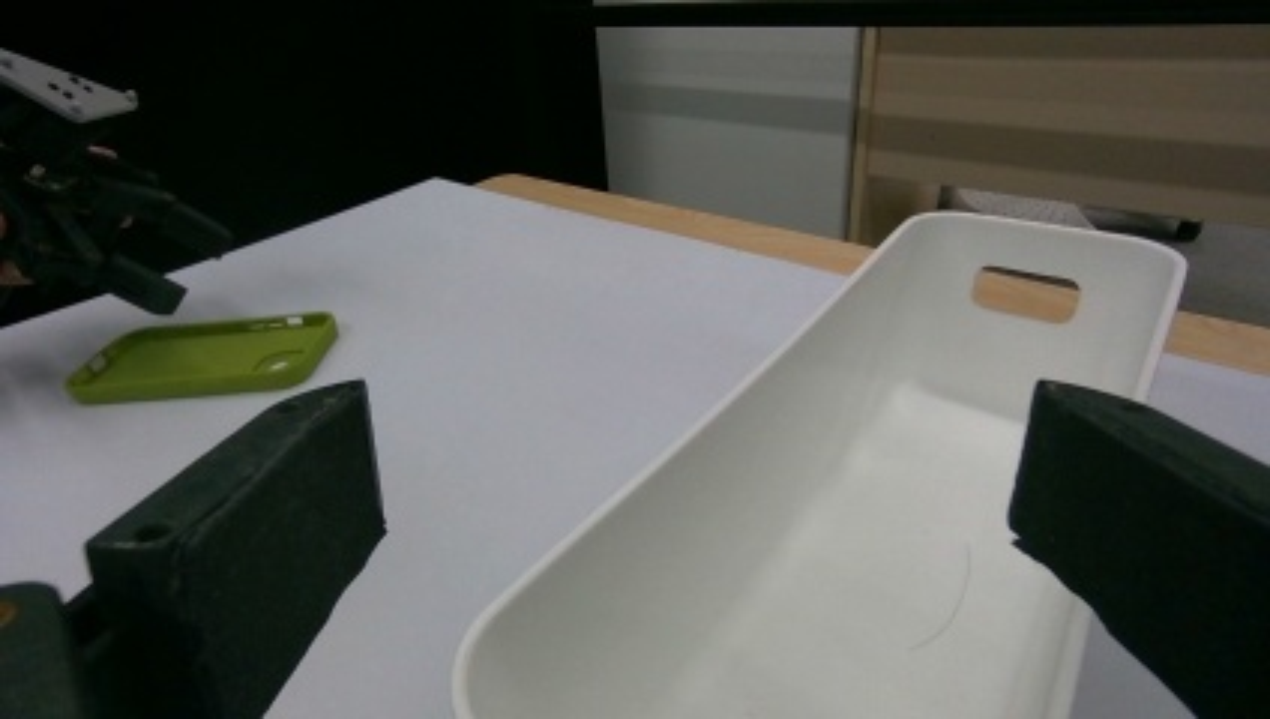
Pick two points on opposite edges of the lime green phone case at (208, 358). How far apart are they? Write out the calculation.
Real size ≈ 15.9 cm
Opposite edges: (80, 370), (328, 347)
Apparent size = sqrt((328 - 80)^2 + (370 - 347)^2) = 249 px
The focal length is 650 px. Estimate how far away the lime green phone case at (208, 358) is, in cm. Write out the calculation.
Distance from the camera = focal length * real size / apparent size = 650 * 15.9 / 249 = 41.5 cm
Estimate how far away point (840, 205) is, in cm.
155.4
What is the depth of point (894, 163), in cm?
145.6
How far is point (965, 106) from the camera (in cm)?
130.4
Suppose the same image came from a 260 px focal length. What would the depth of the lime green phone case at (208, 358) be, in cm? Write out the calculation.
Distance from the camera = focal length * real size / apparent size = 260 * 15.9 / 249 = 16.6 cm
